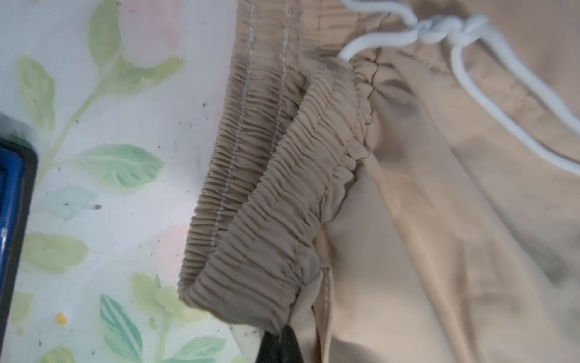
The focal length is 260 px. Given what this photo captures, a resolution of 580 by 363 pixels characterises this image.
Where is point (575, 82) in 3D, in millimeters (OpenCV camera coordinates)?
(144, -47, 140)

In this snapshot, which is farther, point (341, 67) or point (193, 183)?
point (193, 183)

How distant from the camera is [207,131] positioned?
15.3 centimetres

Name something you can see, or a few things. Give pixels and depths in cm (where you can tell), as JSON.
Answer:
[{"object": "white drawstring", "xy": [437, 30], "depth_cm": 13.2}, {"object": "gathered waistband", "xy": [269, 215]}]

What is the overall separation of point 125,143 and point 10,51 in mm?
84

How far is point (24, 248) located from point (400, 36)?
253mm

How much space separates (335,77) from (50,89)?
168 mm

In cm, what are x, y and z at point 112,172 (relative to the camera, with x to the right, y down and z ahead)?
(-11.0, -0.5, 15.5)

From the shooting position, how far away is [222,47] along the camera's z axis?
5.86 inches

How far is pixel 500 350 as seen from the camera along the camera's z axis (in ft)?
0.513

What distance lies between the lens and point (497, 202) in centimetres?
15.3

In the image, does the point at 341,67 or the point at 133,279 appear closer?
the point at 341,67

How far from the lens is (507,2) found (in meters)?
0.137

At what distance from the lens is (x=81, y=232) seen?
159 mm

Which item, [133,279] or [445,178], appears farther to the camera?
[133,279]

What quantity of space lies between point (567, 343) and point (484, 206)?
9.4 cm

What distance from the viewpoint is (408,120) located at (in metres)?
0.140

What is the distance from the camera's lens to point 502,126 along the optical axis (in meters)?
0.146
